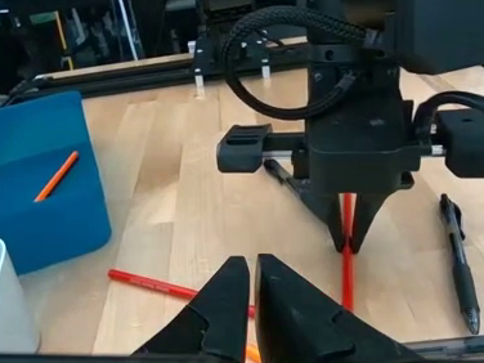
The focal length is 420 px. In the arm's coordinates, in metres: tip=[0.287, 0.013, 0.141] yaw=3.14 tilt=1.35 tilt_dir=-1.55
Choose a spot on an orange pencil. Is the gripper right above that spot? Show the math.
Orange pencil: pixel (50, 186)
Where the gripper would land: below the image
Error right in the image ~ -0.206 m
Error up in the image ~ 0.308 m
Image right, in the arm's axes = (cos(yaw), sin(yaw)) = (cos(3.14), sin(3.14)) = (-1.000, 0.002)
Image up, in the arm's axes = (-sin(yaw), cos(yaw)) = (-0.002, -1.000)
Move = error right * image right + error up * image up = -0.206 * (-1.000, 0.002) + 0.308 * (-0.002, -1.000) = (0.205, -0.308) m
Target = tip + move = (0.287, 0.013) + (0.205, -0.308) = (0.492, -0.295) m
Distance to move = sqrt(0.205**2 + (-0.308)**2) = 0.370 m
Lined up (within 0.02 m)? 0.370 >= 0.02, so no
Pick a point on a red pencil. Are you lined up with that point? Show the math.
Red pencil: pixel (151, 285)
Where the gripper would land: below the image
Error right in the image ~ -0.078 m
Error up in the image ~ 0.153 m
Image right, in the arm's axes = (cos(yaw), sin(yaw)) = (cos(3.14), sin(3.14)) = (-1.000, 0.002)
Image up, in the arm's axes = (-sin(yaw), cos(yaw)) = (-0.002, -1.000)
Move = error right * image right + error up * image up = -0.078 * (-1.000, 0.002) + 0.153 * (-0.002, -1.000) = (0.078, -0.153) m
Target = tip + move = (0.287, 0.013) + (0.078, -0.153) = (0.365, -0.140) m
Distance to move = sqrt(0.078**2 + (-0.153)**2) = 0.172 m
Lined up (within 0.02 m)? 0.172 >= 0.02, so no
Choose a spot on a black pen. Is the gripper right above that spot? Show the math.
Black pen: pixel (451, 211)
Where the gripper would land: below the image
Error right in the image ~ 0.164 m
Error up in the image ~ 0.193 m
Image right, in the arm's axes = (cos(yaw), sin(yaw)) = (cos(3.14), sin(3.14)) = (-1.000, 0.002)
Image up, in the arm's axes = (-sin(yaw), cos(yaw)) = (-0.002, -1.000)
Move = error right * image right + error up * image up = 0.164 * (-1.000, 0.002) + 0.193 * (-0.002, -1.000) = (-0.164, -0.193) m
Target = tip + move = (0.287, 0.013) + (-0.164, -0.193) = (0.123, -0.180) m
Distance to move = sqrt((-0.164)**2 + (-0.193)**2) = 0.253 m
Lined up (within 0.02 m)? 0.253 >= 0.02, so no
